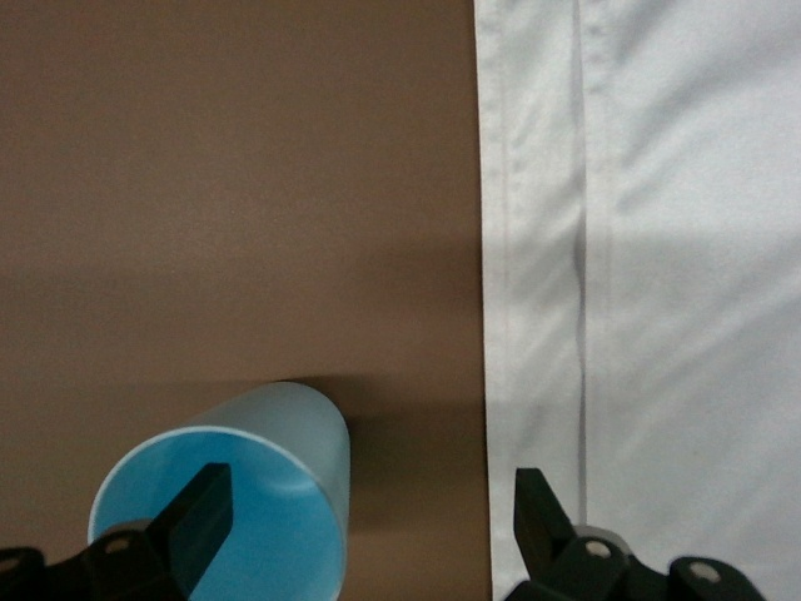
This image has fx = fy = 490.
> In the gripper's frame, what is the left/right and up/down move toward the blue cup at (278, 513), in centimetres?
left 4.5, then down 3.4
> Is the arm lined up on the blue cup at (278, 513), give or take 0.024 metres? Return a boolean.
false
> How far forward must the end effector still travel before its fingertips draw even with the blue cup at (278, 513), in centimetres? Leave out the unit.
4.6
